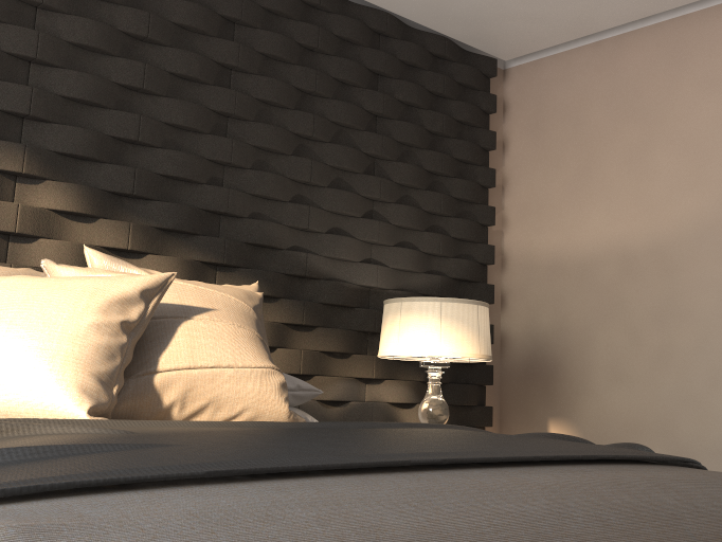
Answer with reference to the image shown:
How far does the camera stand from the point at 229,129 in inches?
146

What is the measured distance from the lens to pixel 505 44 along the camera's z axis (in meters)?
4.65

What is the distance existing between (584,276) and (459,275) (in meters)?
0.60

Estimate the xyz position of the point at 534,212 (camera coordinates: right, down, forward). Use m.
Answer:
(0.89, -0.30, 4.72)

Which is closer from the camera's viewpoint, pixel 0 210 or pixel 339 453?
pixel 339 453

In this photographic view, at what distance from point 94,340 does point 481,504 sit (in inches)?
39.9

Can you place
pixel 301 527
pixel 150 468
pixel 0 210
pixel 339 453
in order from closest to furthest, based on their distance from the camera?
pixel 301 527
pixel 150 468
pixel 339 453
pixel 0 210

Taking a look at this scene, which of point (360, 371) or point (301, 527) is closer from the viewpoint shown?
point (301, 527)

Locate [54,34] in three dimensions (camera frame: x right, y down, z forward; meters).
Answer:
(-1.06, -0.82, 3.23)

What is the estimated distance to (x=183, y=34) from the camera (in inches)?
141

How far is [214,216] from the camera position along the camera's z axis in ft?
11.9

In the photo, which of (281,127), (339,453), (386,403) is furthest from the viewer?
(386,403)

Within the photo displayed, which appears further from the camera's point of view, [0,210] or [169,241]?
[169,241]

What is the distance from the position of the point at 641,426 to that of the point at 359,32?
2162 mm

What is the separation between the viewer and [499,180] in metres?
4.89

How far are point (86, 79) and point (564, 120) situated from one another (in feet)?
7.94

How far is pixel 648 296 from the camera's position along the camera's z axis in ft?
13.7

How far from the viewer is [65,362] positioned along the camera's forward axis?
6.53 feet

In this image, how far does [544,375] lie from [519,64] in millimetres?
1659

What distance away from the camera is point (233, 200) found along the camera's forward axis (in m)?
3.65

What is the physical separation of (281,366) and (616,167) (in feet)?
6.12

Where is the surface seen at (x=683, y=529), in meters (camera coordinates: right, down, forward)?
(0.57, 0.45, 1.64)

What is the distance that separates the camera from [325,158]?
13.1 ft
